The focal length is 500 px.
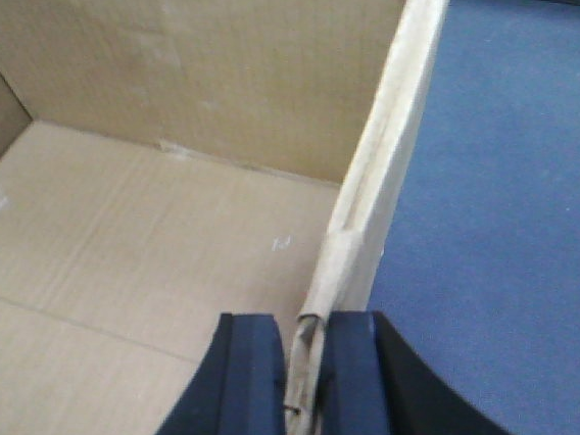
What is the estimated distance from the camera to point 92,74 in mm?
345

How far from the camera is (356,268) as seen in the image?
0.120 metres

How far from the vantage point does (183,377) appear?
0.293 meters

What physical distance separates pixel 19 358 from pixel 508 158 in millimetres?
552

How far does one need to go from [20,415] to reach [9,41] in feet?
0.778

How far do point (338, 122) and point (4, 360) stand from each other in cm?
24.7

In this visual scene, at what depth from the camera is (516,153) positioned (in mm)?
623

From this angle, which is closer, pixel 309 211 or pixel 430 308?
pixel 309 211

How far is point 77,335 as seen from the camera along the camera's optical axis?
31.4 centimetres

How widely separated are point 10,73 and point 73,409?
0.241m

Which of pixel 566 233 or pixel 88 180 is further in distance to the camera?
pixel 566 233

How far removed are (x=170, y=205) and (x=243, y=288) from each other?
0.087 meters

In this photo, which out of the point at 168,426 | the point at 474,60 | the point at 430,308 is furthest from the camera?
the point at 474,60

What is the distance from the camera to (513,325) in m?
0.493

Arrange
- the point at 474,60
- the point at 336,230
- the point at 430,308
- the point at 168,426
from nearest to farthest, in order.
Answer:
the point at 168,426 → the point at 336,230 → the point at 430,308 → the point at 474,60

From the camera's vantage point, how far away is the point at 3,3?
0.313 m

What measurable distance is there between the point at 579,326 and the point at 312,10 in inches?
16.34

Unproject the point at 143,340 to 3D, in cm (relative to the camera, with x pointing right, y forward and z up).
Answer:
(-8.8, 30.8, -7.4)

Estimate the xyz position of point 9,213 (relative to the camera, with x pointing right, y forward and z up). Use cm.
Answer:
(-20.2, 37.0, 0.3)

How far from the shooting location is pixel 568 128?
642 millimetres

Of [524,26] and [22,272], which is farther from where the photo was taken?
[524,26]

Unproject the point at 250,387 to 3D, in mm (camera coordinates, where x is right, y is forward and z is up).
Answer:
(-7, 86, -29)

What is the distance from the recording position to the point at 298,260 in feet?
1.109
